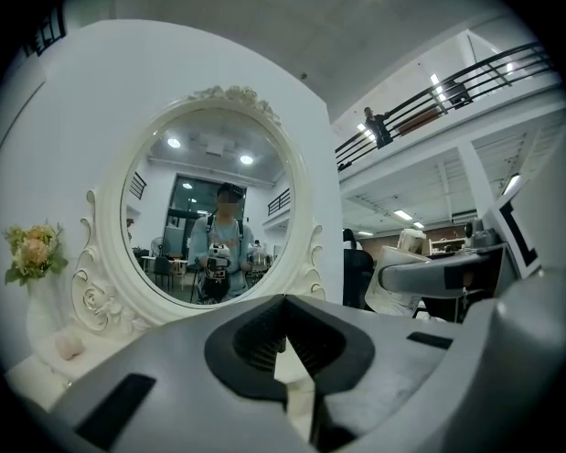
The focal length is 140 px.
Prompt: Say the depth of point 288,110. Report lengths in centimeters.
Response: 47.0

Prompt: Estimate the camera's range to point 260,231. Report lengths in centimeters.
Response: 37.2

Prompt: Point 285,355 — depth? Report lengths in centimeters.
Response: 23.9

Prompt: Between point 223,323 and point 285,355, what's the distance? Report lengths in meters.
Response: 0.296

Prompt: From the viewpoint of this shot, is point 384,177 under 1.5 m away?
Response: no

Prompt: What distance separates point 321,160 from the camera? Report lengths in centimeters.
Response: 52.4

